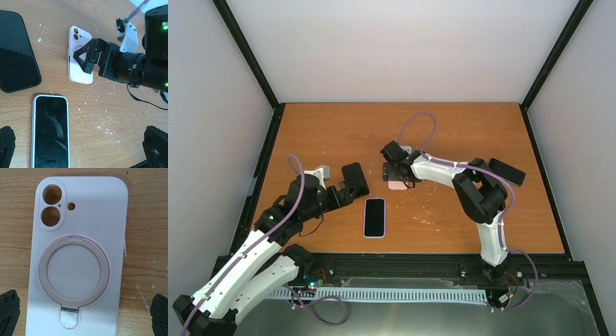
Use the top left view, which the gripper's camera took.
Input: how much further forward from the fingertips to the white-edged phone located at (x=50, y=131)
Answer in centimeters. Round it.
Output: Approximately 13 centimeters.
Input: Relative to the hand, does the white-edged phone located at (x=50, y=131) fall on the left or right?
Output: Left.
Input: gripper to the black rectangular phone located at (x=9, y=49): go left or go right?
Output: Left.
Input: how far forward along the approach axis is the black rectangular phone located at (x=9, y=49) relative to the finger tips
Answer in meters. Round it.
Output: Approximately 0.18 meters.
